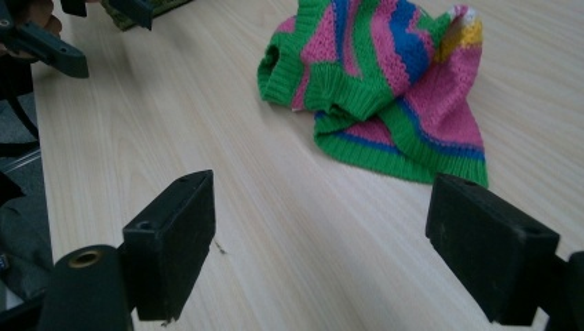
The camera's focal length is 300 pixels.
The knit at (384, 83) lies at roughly 189 mm from the camera.
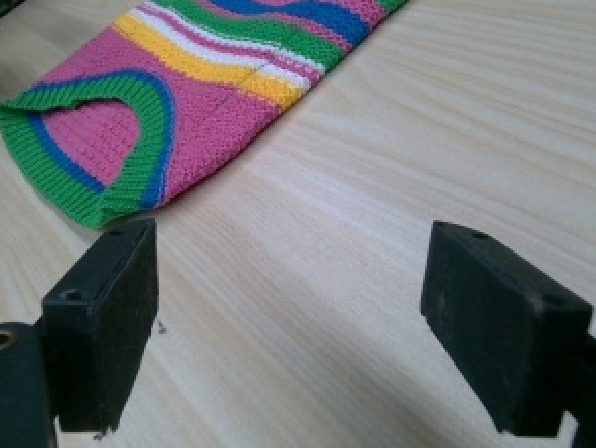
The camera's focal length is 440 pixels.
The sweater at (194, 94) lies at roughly 218 mm from the camera.
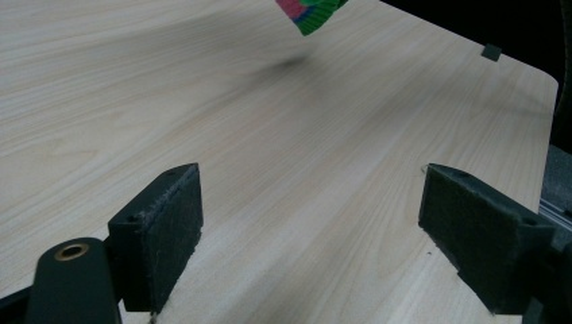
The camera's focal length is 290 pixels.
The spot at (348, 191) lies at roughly 185 mm from the camera.
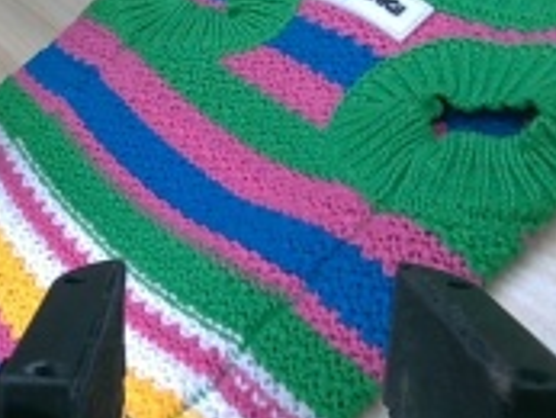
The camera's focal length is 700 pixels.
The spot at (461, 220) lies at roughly 161 mm from the camera.
